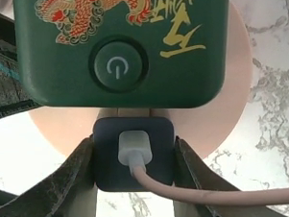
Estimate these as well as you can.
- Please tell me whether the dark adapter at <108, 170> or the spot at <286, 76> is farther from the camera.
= spot at <286, 76>
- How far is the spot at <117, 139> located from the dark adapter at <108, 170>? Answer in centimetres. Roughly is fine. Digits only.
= 1
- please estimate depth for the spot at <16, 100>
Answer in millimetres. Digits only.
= 153
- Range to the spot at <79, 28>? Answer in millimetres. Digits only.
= 101
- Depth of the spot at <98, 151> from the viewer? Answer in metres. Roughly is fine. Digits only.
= 0.13
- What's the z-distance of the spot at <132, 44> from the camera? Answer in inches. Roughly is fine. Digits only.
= 4
